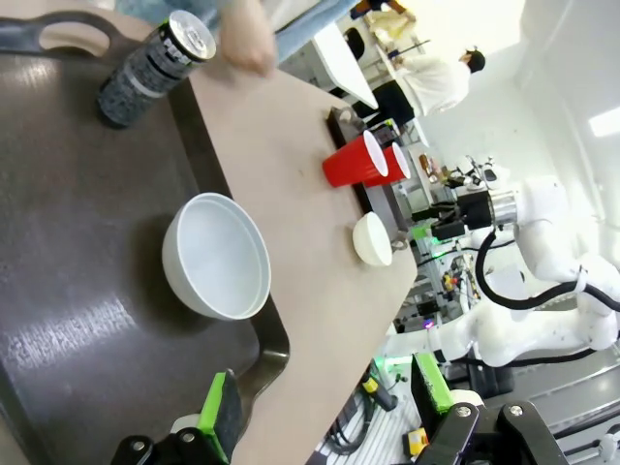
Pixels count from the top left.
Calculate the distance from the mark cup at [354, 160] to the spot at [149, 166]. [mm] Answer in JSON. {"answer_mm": 424}
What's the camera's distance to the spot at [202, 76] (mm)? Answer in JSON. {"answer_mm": 433}
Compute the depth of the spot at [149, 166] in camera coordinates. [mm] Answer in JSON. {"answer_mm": 307}
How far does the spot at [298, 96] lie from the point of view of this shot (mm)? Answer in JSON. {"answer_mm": 719}
